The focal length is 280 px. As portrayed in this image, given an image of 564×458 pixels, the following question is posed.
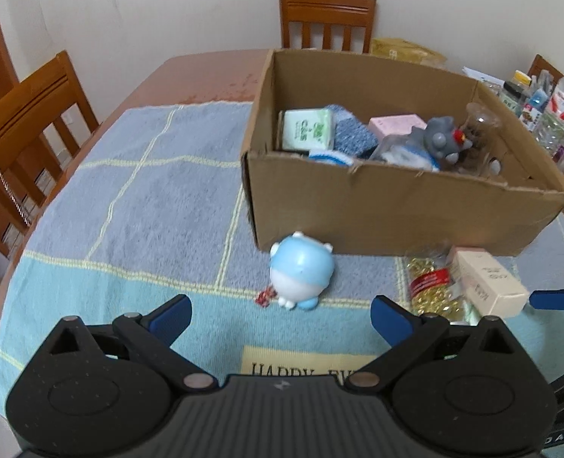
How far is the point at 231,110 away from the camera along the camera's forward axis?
0.381 metres

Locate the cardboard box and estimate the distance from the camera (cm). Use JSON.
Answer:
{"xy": [398, 211], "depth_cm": 18.1}

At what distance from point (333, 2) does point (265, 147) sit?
1.019 metres

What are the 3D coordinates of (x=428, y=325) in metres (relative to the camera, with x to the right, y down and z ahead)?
(0.051, 0.034, 0.085)

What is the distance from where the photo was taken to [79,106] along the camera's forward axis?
1.814 feet

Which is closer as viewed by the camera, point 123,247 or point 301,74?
point 123,247

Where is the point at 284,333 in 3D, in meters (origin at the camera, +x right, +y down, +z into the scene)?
(0.002, 0.078, 0.200)

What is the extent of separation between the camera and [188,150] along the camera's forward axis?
328mm

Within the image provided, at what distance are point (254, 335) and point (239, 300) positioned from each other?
0.031 m

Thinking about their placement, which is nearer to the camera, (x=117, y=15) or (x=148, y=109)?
(x=148, y=109)

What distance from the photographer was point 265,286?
22.2 centimetres

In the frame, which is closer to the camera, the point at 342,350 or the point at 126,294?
the point at 342,350

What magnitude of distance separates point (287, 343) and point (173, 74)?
0.579 m

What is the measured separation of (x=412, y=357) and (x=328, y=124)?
0.832ft

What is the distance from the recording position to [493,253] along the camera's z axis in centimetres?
22.5

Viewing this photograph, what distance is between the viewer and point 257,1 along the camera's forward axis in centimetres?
86.8

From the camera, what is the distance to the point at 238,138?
0.341m

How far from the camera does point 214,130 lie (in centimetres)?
35.2
